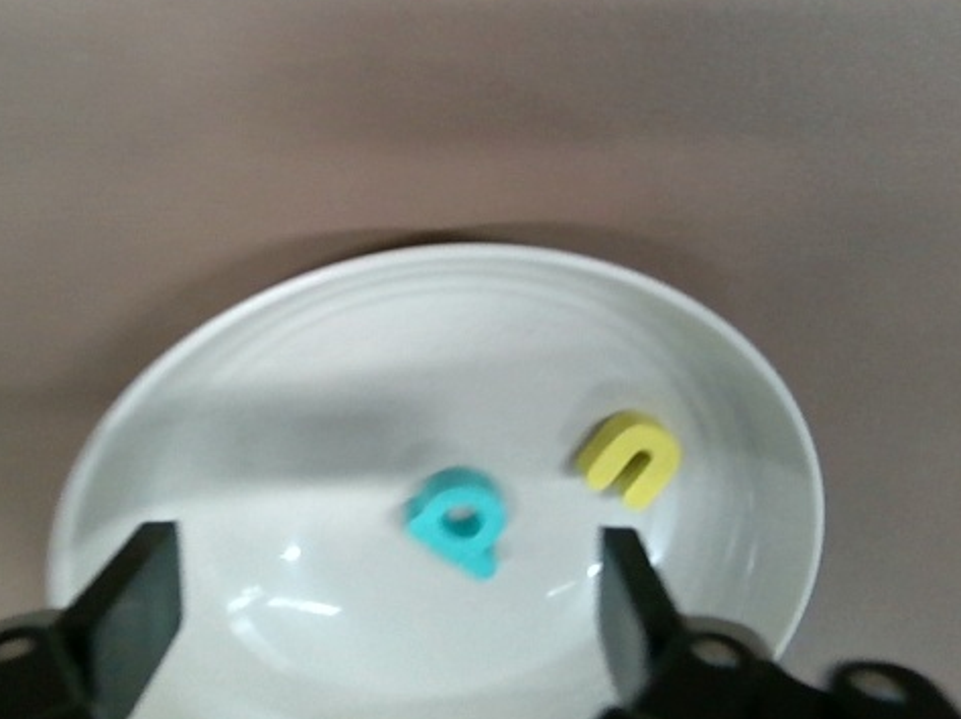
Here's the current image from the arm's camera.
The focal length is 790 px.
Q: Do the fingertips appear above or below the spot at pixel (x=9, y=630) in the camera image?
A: above
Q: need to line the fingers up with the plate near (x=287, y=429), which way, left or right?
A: left
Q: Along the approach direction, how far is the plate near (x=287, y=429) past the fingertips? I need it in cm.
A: 4.4 centimetres
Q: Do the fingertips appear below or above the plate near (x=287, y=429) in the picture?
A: below
